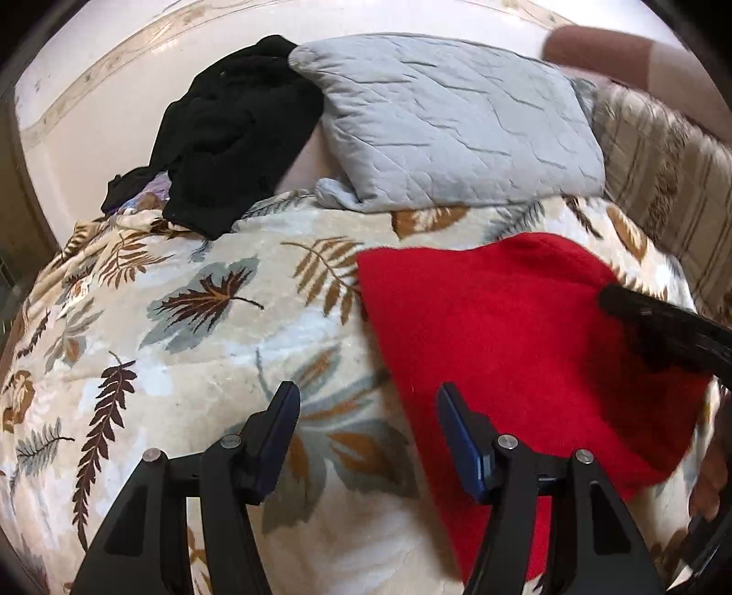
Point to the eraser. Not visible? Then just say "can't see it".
can't see it
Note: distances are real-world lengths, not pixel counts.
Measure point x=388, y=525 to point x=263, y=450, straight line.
12.3 centimetres.
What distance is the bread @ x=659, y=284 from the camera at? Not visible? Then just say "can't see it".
can't see it
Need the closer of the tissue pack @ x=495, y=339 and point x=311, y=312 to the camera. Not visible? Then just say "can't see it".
can't see it
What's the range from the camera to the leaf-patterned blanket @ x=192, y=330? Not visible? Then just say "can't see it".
24.8 centimetres.
